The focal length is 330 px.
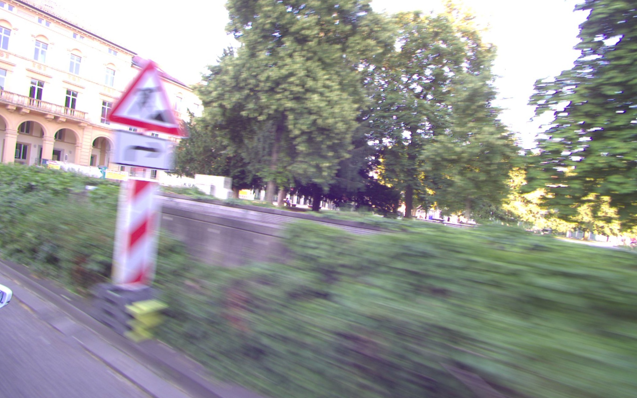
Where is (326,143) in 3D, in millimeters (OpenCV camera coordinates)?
(311, -2038, 12746)

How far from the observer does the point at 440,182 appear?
79.6 ft

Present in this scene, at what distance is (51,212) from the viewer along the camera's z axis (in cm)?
462

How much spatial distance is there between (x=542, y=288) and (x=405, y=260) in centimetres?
97

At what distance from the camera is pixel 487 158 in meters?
14.2

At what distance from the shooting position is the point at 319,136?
1242 centimetres

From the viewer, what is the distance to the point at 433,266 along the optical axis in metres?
2.59

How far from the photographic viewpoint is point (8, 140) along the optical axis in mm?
34764

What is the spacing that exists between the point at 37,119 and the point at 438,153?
42630 mm

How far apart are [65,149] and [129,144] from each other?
4986 cm

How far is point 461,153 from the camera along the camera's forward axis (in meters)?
14.7

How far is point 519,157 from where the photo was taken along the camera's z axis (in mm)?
14203

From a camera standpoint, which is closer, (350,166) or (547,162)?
(547,162)

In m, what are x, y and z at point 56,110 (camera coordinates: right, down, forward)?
(-29.51, -9.59, 37.42)

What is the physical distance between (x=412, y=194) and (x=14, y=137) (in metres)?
41.1

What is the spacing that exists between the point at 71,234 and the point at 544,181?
14775mm

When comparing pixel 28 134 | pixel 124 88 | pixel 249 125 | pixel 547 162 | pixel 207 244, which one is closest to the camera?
pixel 124 88

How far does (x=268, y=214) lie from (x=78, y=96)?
4339 cm

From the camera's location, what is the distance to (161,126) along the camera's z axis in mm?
3361

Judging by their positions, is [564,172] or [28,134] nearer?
[564,172]

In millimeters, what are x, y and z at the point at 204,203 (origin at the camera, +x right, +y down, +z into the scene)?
(-3380, 146, 9724)

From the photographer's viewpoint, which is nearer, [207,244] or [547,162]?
[207,244]

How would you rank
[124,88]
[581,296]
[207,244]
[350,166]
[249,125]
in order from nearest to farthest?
[581,296] → [124,88] → [207,244] → [249,125] → [350,166]
